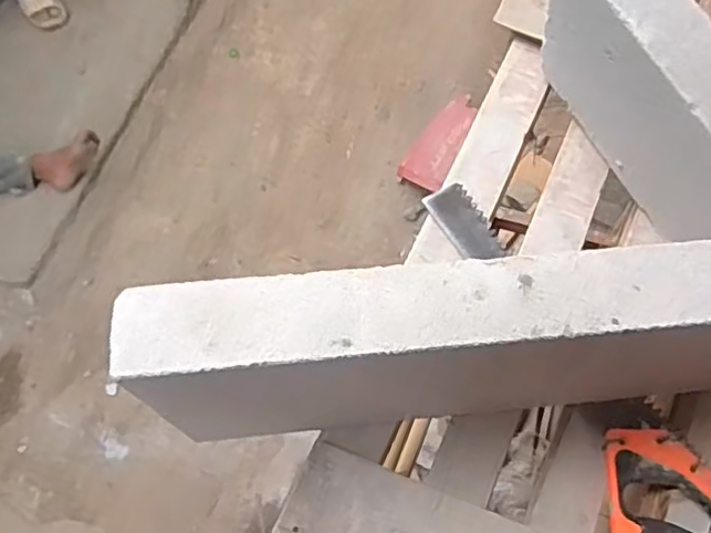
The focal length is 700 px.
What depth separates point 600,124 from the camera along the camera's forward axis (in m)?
0.801

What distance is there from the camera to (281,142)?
2.755m

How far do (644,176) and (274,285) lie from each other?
45.4 centimetres

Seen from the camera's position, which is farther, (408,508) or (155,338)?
(408,508)

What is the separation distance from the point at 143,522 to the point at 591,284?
2035 millimetres

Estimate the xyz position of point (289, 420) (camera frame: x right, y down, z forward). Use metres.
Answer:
(-0.063, 0.159, 0.724)

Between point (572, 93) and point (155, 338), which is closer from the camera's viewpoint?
point (155, 338)

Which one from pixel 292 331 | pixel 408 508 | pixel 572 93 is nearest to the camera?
pixel 292 331

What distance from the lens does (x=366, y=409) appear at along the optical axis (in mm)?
716

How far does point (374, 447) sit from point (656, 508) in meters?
0.295

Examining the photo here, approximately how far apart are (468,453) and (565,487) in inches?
4.08

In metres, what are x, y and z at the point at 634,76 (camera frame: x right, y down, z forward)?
(0.283, -0.190, 0.688)

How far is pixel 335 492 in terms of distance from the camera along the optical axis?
66.4cm

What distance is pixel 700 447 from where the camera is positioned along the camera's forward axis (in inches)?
26.34

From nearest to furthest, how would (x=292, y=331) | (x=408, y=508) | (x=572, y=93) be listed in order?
(x=292, y=331)
(x=408, y=508)
(x=572, y=93)

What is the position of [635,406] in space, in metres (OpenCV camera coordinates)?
(0.295, 0.147, 0.688)

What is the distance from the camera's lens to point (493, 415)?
693 mm

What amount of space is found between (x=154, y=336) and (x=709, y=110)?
515 mm

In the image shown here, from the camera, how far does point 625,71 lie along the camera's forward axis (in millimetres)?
698

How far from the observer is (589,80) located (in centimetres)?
77.1

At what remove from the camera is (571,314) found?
0.526 meters

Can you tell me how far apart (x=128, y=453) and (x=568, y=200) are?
6.224ft
